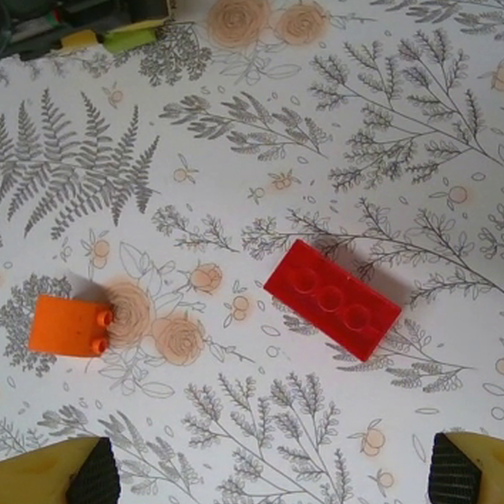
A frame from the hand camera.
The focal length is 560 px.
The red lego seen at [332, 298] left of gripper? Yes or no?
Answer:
no
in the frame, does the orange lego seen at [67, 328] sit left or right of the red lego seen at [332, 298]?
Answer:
left
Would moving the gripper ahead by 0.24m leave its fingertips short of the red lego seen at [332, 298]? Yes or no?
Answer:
no
